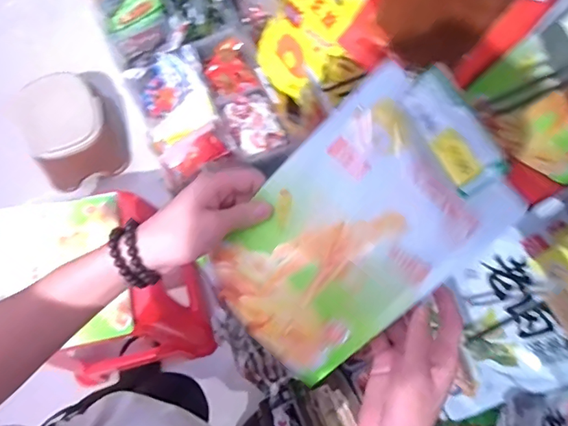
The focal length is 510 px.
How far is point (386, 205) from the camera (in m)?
0.424
